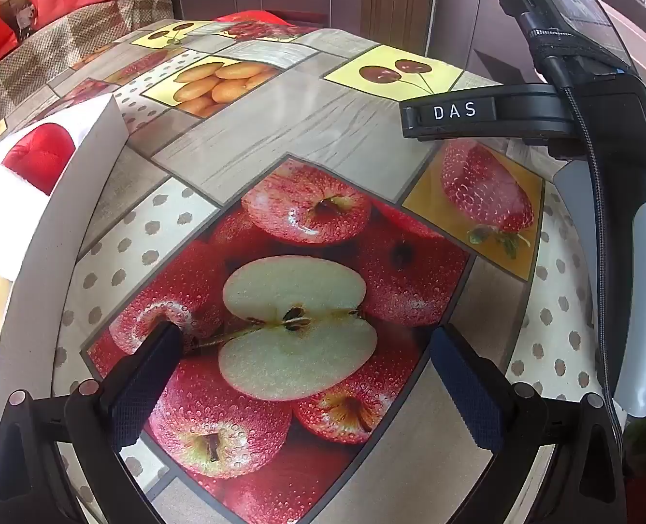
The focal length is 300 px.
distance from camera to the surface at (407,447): 9.3 cm.
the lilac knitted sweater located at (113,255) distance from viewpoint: Lilac knitted sweater not found.
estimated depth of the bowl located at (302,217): Bowl not visible.
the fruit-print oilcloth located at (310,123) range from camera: 18.9 cm.
